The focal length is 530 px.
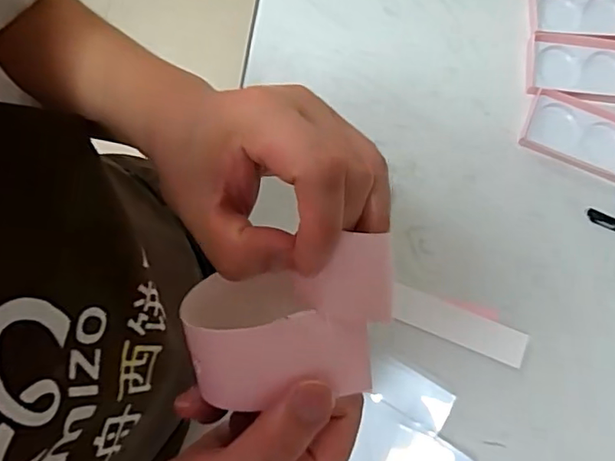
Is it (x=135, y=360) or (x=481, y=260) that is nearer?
(x=135, y=360)

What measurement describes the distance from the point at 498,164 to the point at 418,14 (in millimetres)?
247

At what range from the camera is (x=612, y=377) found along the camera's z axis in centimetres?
60.5

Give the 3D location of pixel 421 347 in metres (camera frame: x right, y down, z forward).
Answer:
(0.134, 0.132, 0.619)

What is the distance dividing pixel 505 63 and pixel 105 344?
59.2cm

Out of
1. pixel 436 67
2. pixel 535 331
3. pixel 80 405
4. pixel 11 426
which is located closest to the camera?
pixel 11 426

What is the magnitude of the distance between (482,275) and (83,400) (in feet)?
1.494

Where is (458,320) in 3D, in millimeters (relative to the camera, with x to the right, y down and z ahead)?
(179, 104, 623)

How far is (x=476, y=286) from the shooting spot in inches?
24.77

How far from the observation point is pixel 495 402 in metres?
0.606

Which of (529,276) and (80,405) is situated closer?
(80,405)

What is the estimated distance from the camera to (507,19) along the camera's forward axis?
68.8 cm

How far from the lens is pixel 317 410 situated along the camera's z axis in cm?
23.5

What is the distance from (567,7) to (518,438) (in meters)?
0.567

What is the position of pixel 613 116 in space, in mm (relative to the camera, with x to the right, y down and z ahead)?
(403, -150, 644)

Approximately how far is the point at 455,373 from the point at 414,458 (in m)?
0.099

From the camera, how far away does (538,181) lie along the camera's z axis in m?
0.647

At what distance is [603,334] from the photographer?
0.615m

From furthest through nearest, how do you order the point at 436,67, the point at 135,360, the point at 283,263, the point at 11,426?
the point at 436,67, the point at 135,360, the point at 11,426, the point at 283,263

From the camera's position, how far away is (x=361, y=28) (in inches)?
28.44

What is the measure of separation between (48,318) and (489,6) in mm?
658

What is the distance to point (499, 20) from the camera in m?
0.690

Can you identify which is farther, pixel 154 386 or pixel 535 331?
pixel 535 331
